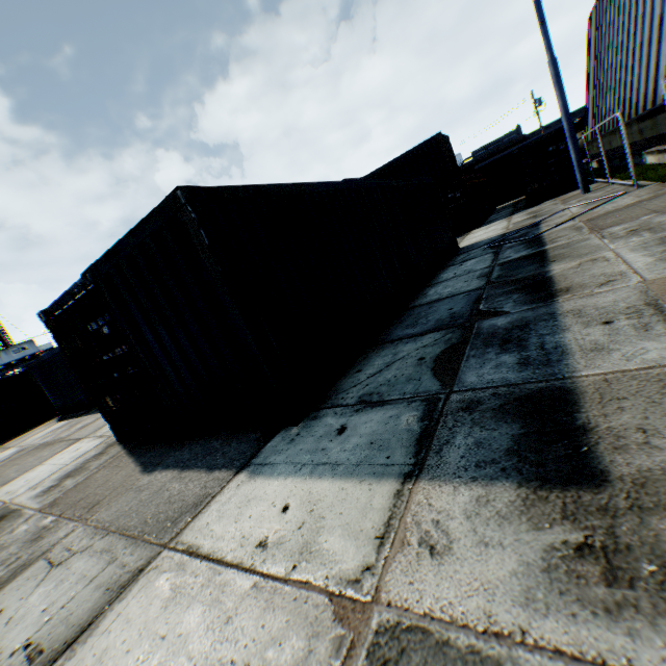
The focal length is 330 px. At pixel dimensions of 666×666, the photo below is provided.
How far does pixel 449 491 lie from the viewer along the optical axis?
2182 mm

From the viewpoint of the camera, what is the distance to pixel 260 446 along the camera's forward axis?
3.99 m

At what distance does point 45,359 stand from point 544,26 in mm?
24506

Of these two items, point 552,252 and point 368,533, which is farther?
point 552,252

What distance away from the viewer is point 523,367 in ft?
10.5

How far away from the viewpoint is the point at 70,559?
3387 millimetres

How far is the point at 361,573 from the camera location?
6.21 feet

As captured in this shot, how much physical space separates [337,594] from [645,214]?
339 inches

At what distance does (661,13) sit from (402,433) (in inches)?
824

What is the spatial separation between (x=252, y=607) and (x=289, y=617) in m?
0.30

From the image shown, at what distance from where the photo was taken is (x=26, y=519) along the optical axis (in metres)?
5.00

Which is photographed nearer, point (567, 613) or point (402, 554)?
point (567, 613)

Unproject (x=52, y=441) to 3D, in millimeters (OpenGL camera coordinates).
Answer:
(-9086, -3523, -10789)

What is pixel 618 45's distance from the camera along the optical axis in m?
19.4

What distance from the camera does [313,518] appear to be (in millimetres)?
2469

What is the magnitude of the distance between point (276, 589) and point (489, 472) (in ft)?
5.01

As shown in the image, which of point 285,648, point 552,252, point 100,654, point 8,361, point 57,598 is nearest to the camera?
point 285,648

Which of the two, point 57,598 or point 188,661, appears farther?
point 57,598

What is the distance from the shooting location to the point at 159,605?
2.30 metres

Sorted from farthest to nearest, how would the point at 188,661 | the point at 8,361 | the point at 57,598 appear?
the point at 8,361 → the point at 57,598 → the point at 188,661

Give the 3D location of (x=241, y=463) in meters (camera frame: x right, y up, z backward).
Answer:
(-1.04, -1.48, -3.79)

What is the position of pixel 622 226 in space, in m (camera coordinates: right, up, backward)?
(5.63, 2.07, -6.46)

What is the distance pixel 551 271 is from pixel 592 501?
502 centimetres
